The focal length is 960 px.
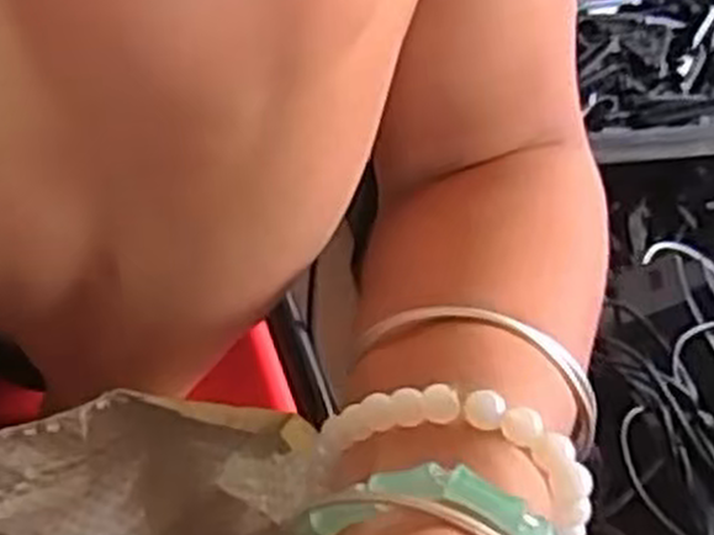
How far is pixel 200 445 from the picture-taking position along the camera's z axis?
30.1 cm

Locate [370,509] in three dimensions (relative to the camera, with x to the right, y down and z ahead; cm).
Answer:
(0.1, 4.3, 17.5)

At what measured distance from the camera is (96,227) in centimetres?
21.6

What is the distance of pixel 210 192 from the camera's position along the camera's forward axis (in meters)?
0.201

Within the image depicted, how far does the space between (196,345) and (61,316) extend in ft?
0.134

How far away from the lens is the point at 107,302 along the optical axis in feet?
0.810

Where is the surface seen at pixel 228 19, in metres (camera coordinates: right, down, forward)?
(-0.022, -0.042, 0.160)

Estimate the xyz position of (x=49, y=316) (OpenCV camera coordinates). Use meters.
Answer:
(-0.085, 0.014, 0.255)

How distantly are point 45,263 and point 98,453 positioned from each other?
64 millimetres

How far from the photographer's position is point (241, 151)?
19.0 cm

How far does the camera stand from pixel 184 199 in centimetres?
20.4

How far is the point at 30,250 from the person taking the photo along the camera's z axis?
22.5 centimetres

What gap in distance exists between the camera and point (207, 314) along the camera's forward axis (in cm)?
25.6

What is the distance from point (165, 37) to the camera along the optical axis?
158 millimetres

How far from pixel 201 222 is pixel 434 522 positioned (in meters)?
0.087
